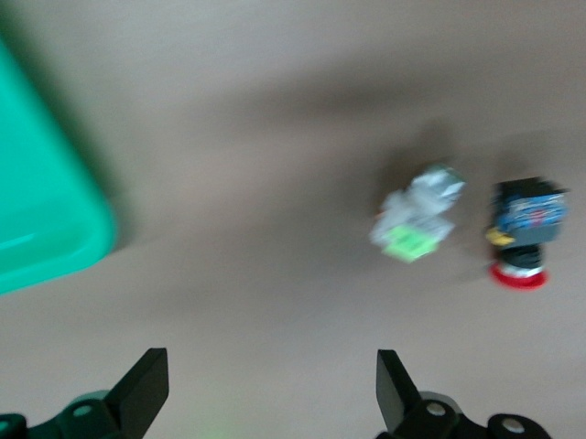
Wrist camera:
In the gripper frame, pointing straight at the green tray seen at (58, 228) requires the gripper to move up.
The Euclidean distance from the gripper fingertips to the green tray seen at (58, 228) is 200 mm.
